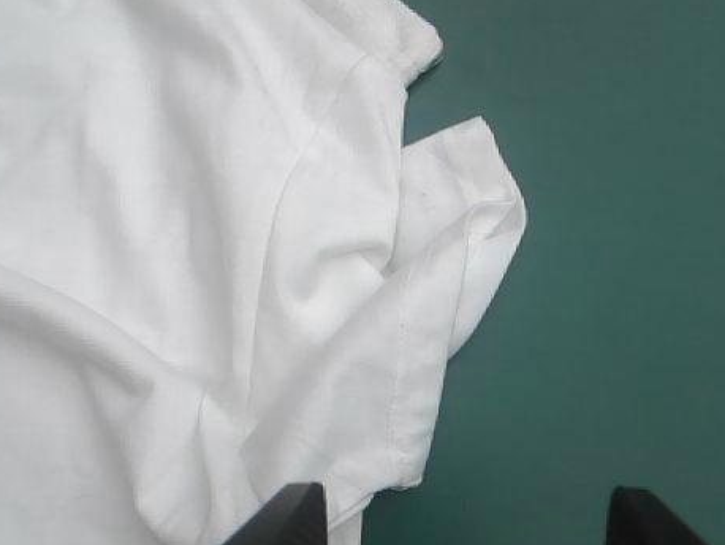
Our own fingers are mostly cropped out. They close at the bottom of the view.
Prompt: 8 centimeters forward along the gripper axis — would that still leave it short of the T-shirt at (144, 228)? Format: JSON
Response: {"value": true}

Prompt: For alignment with the T-shirt at (144, 228), how should the TCP move across and up or down in its own frame, in centimetres? Format: JSON Positive means left and up.
Response: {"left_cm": 11.8, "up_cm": 0.7}

